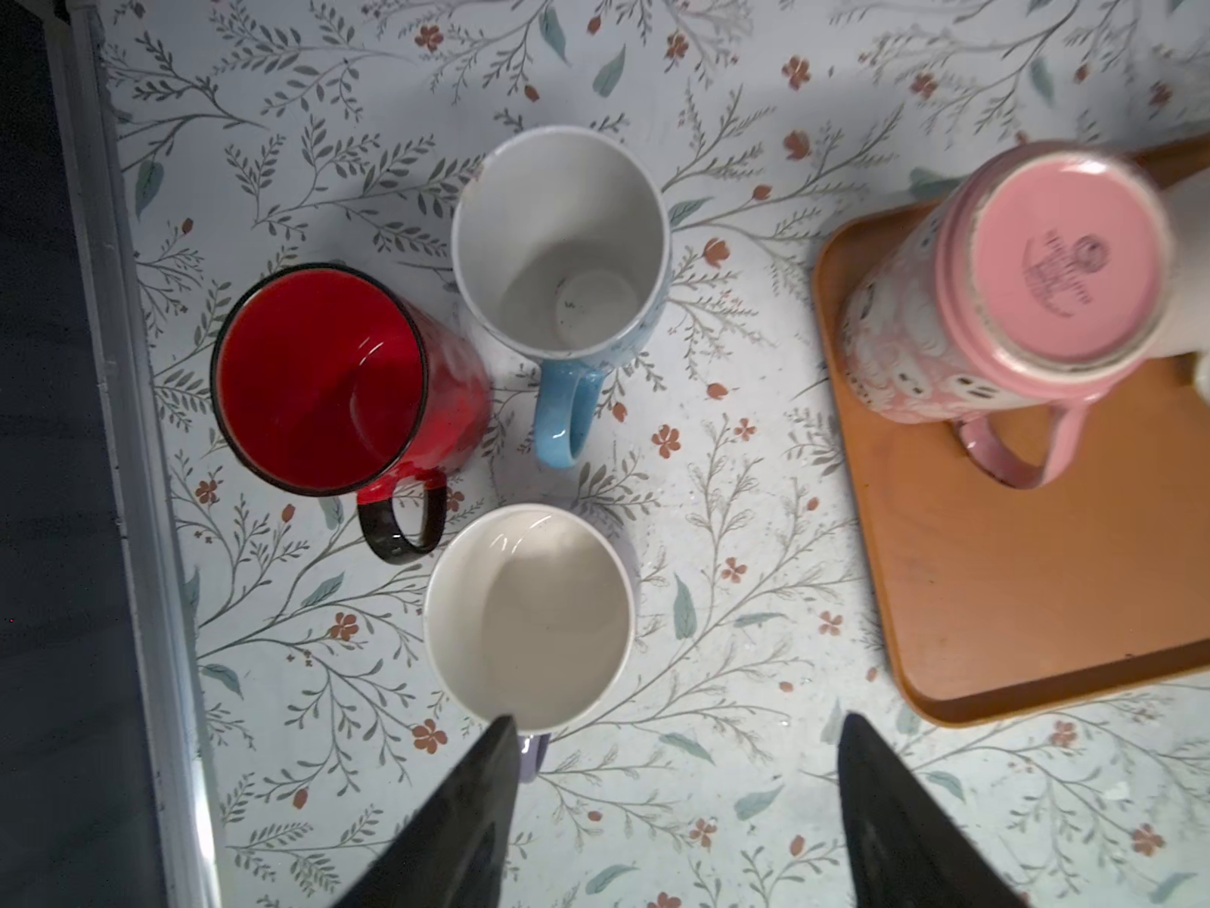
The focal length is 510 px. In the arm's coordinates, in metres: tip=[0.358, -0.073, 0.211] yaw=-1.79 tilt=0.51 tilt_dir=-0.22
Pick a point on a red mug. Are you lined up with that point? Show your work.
Red mug: at (351, 389)
Where the gripper would land: (675, 564)
Offset right in the picture ≈ -0.177 m
Offset up in the picture ≈ 0.092 m
Picture right, in the arm's axes = (cos(yaw), sin(yaw)) = (cos(-1.79), sin(-1.79)) = (-0.217, -0.976)
Picture up, in the arm's axes = (-sin(yaw), cos(yaw)) = (0.976, -0.217)
Move = offset right × picture right + offset up × picture up = -0.177 × (-0.217, -0.976) + 0.092 × (0.976, -0.217) = (0.128, 0.153) m
Target = tip + move = (0.358, -0.073) + (0.128, 0.153) = (0.486, 0.080) m
Distance to move = √(0.128² + 0.153²) = 0.199 m
Lined up (within 0.02 m)? 0.199 ≥ 0.02, so no
